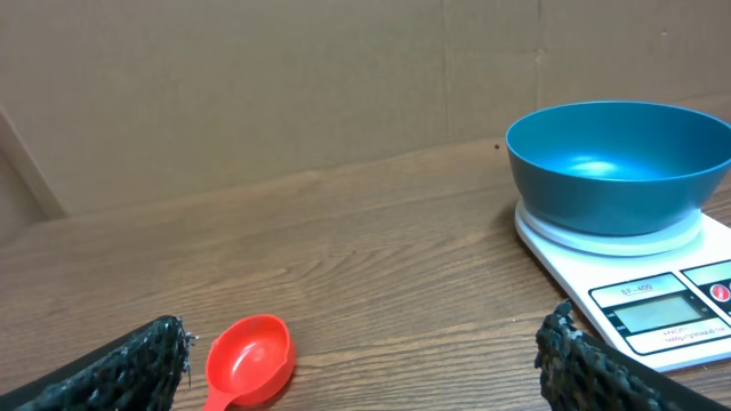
**Please identify whether the white scale at <645, 283> or the blue bowl at <620, 163> is farther from the gripper's fingertips. Format: JSON**
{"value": "blue bowl"}

**which way does the blue bowl at <620, 163> need to move to get to the red measuring scoop at <249, 364>? left or right? Format: JSON**
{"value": "left"}

**When the blue bowl at <620, 163> is moved to the red measuring scoop at <249, 364>, is the motion up or down in the image? Format: JSON**
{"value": "down"}

**Would the gripper's fingertips pass the red measuring scoop at <249, 364> on a forward move of 25 cm? Format: JSON**
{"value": true}

